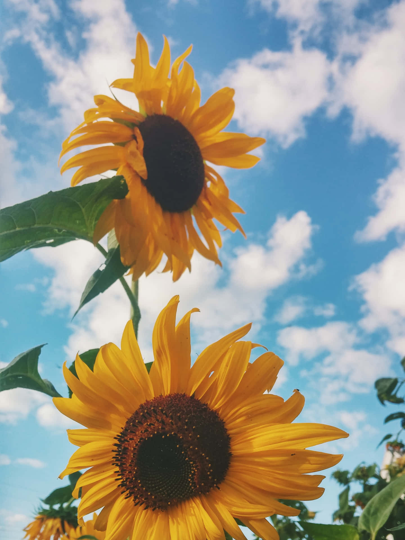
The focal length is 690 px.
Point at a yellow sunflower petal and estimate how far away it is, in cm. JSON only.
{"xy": [287, 436], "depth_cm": 50.3}
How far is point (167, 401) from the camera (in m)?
0.54
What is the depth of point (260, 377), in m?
0.53
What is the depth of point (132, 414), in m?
0.56
